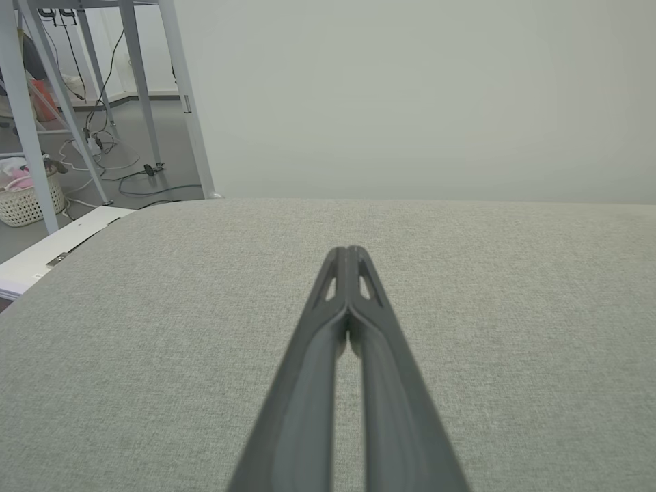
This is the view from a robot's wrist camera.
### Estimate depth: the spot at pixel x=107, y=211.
0.898m.

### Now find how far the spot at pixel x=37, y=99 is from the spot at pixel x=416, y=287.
About 3.058m, straight-line.

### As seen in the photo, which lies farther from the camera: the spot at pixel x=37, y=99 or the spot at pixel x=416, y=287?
The spot at pixel x=37, y=99 lies farther out.

